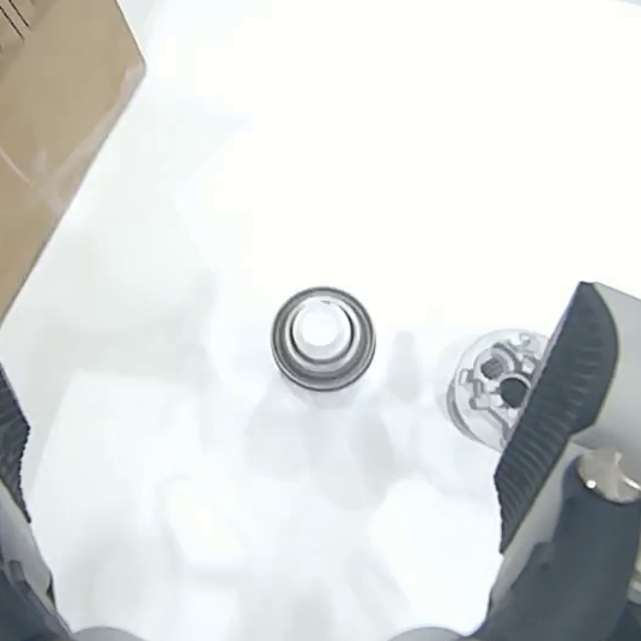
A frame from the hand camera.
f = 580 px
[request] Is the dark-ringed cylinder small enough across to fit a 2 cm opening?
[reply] No
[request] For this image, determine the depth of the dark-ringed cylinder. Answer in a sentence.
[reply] The dark-ringed cylinder sits 22.5 cm from the camera.
